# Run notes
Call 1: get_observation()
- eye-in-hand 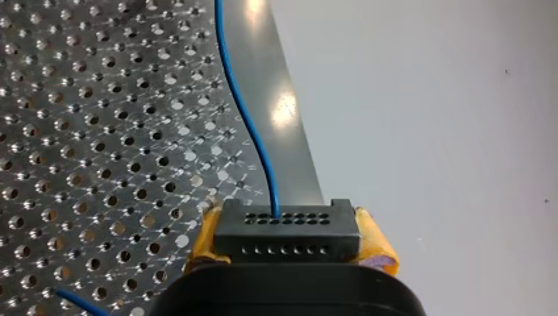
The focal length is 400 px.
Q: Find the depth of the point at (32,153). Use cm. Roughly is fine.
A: 27
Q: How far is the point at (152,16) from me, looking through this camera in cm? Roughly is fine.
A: 30
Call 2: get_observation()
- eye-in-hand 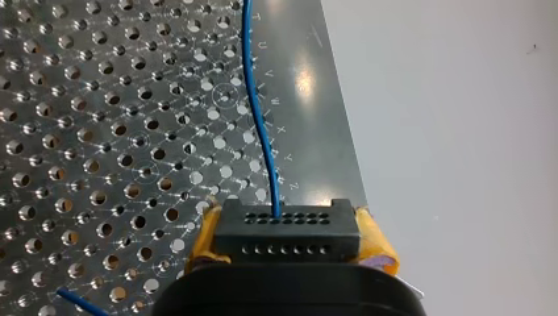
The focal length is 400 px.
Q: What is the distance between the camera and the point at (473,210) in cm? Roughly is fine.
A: 31
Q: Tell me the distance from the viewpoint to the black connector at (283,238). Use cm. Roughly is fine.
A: 11
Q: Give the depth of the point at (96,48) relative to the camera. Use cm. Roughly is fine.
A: 25
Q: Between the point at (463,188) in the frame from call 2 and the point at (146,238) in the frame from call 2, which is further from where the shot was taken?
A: point at (463,188) in the frame from call 2
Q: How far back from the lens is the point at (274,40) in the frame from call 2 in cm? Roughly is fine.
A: 28
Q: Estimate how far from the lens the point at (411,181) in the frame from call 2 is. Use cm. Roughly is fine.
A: 30
